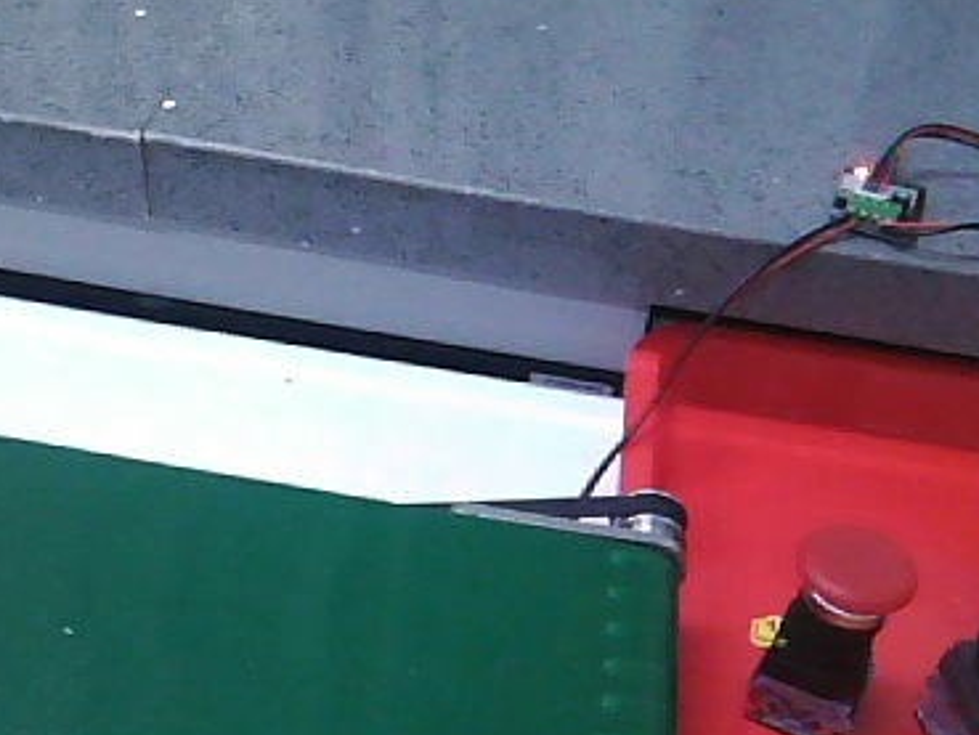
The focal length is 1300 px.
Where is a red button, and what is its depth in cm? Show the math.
Position in the image: (855, 566)
Endpoints: (797, 559), (916, 582)
Size in the image = sqrt((916 - 797)^2 + (582 - 559)^2) = 121 px
Actual size ≈ 3.7 cm
Distance = focal length * actual size / size in the image = 1300 * 3.7 / 121 = 39.8 cm
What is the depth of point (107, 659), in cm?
37.7
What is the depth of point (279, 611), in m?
0.395
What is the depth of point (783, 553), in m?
0.530
